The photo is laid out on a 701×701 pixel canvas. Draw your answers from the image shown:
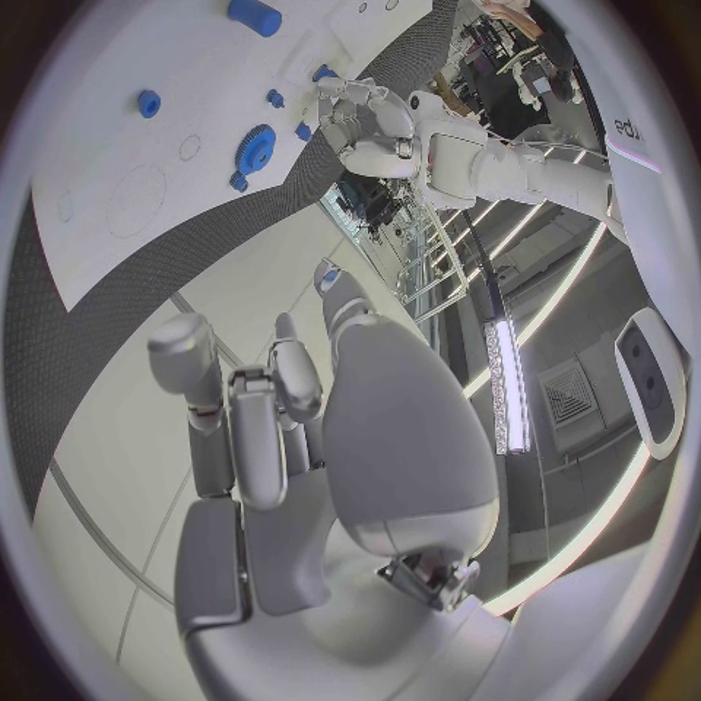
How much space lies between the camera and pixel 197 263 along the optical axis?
30.1 cm

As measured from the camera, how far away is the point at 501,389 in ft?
1.742

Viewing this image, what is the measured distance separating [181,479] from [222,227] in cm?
115.1

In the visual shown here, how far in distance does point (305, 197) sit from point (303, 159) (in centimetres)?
25.7

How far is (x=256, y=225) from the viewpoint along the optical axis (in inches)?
16.85

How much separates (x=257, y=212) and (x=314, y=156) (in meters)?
0.172

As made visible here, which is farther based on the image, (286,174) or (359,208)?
(359,208)

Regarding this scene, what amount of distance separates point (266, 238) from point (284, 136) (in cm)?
98.9

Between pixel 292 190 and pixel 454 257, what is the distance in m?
1.350

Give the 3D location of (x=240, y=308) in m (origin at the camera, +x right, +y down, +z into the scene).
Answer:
(-0.618, -0.199, 1.066)

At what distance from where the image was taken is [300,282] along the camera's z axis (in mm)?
1348

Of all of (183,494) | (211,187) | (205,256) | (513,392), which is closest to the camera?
(211,187)

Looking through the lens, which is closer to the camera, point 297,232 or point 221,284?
point 221,284

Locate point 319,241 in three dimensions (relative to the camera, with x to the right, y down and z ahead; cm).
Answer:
(-18.9, -64.8, 137.3)

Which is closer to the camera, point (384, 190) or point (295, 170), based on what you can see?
point (295, 170)

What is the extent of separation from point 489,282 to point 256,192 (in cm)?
80.7

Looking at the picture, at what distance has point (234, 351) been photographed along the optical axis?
3.541ft

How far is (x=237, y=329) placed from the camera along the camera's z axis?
107.6 centimetres

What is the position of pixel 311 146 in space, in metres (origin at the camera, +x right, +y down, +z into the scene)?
(-0.069, -0.343, 0.327)

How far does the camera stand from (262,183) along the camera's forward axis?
294mm

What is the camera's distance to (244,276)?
1.047 m

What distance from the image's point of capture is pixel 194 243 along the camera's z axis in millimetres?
247

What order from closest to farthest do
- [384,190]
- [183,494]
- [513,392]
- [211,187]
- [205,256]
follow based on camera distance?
1. [211,187]
2. [205,256]
3. [513,392]
4. [183,494]
5. [384,190]
